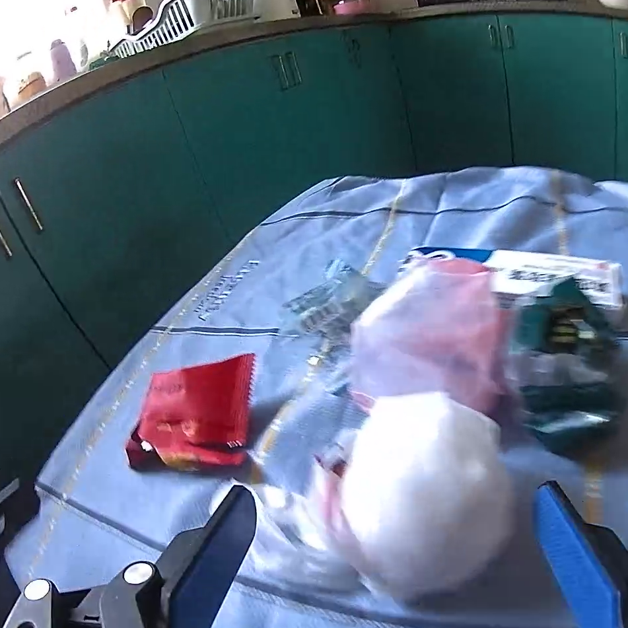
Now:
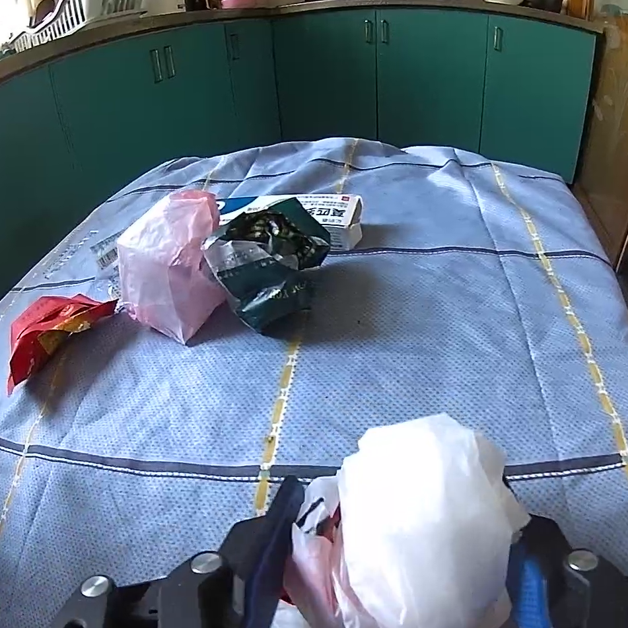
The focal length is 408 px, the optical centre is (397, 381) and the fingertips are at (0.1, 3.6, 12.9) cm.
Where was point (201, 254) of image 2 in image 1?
[495, 359]
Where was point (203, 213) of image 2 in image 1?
[481, 295]
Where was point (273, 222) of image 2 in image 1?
[576, 321]
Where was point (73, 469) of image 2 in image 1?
[313, 619]
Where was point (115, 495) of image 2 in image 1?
out of view
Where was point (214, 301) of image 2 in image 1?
[489, 405]
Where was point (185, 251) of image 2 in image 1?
[467, 349]
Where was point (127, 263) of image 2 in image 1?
[372, 349]
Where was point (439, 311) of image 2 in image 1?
out of view
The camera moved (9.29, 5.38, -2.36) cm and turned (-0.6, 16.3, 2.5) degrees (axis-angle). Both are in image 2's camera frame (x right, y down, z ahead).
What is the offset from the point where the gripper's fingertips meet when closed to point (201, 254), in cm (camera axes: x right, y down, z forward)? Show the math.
Match in image 1: (495, 359)
Lens distortion: too large to triangulate
Estimated depth: about 18.7 cm
Right of the camera: about -10.2 cm
Down from the camera: about -6.6 cm
From the fingertips = (right, down, depth) - fingertips = (-10.2, -6.6, 18.7) - (0.1, 3.6, 12.9) = (-10.3, -10.2, 5.8) cm
Would closing now pinch that exact spot? no
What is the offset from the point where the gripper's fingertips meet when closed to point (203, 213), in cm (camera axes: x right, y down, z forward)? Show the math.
Match in image 1: (481, 295)
Lens distortion: too large to triangulate
Estimated depth: about 18.7 cm
Right of the camera: about -10.4 cm
Down from the camera: about -9.0 cm
From the fingertips = (right, down, depth) - fingertips = (-10.4, -9.0, 18.7) - (0.1, 3.6, 12.9) = (-10.5, -12.6, 5.8) cm
Would closing now pinch that exact spot? no
